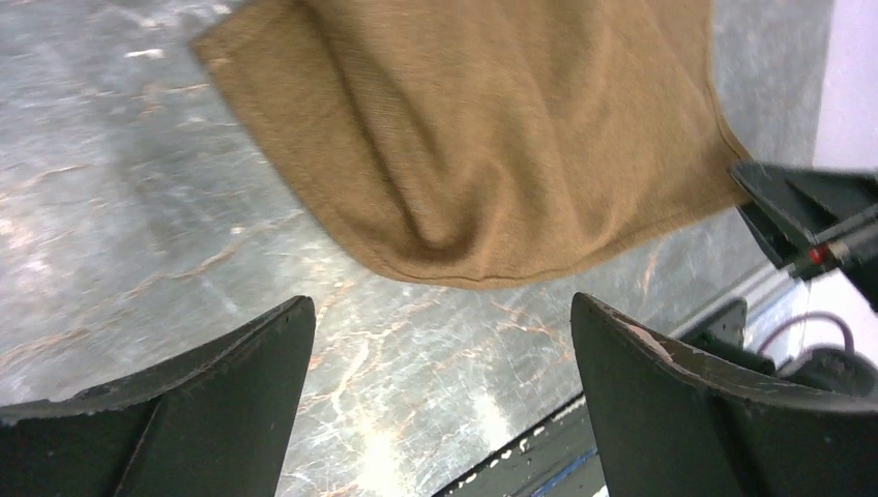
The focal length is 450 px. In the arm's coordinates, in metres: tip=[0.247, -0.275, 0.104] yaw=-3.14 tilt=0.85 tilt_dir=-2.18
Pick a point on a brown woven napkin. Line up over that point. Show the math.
Brown woven napkin: pixel (495, 137)
Spot straight below the gripper: (338, 253)
Offset right in the picture ≈ 0.078 m
Offset up in the picture ≈ 0.058 m
Picture right, in the arm's axes = (cos(yaw), sin(yaw)) = (cos(-3.14), sin(-3.14)) = (-1.000, -0.002)
Picture up, in the arm's axes = (-sin(yaw), cos(yaw)) = (0.002, -1.000)
Move = offset right × picture right + offset up × picture up = 0.078 × (-1.000, -0.002) + 0.058 × (0.002, -1.000) = (-0.078, -0.058) m
Target = tip + move = (0.247, -0.275) + (-0.078, -0.058) = (0.169, -0.333) m
Length of the move = √((-0.078)² + (-0.058)²) = 0.097 m
Already lined up (within 0.02 m)? 0.097 ≥ 0.02, so no
